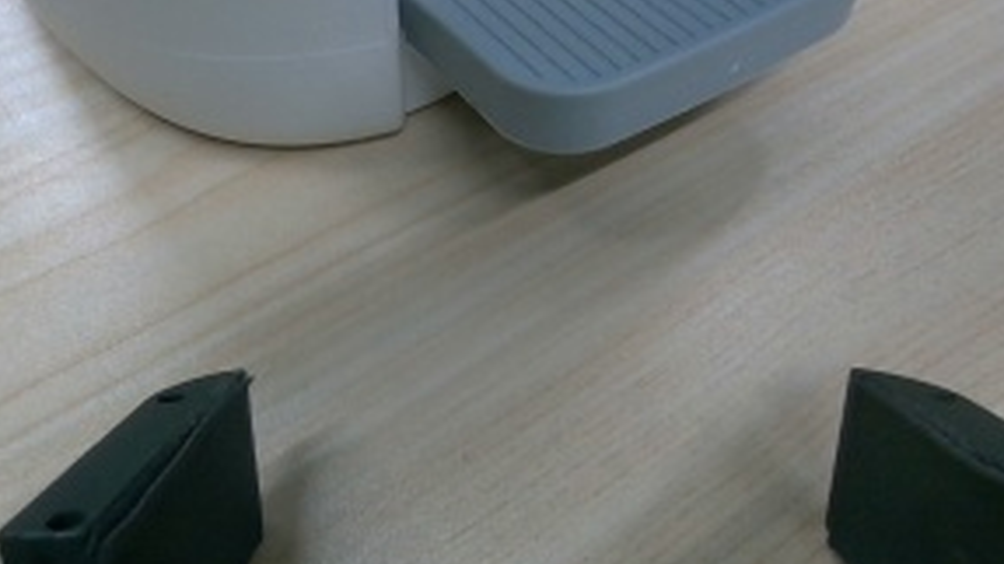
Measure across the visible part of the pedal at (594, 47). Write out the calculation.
Physical size: about 6.1 cm
Opposite edges: (418, 47), (806, 47)
Size in the image = 806 - 418 = 388 px
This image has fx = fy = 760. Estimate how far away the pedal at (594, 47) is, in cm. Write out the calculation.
Depth = focal length * physical size / size in the image = 760 * 6.1 / 388 = 11.9 cm
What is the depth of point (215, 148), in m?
0.140
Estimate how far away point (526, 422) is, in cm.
11.5
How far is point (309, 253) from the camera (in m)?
0.129
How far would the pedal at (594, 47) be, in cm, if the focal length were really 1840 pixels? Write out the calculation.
Depth = focal length * physical size / size in the image = 1840 * 6.1 / 388 = 28.9 cm
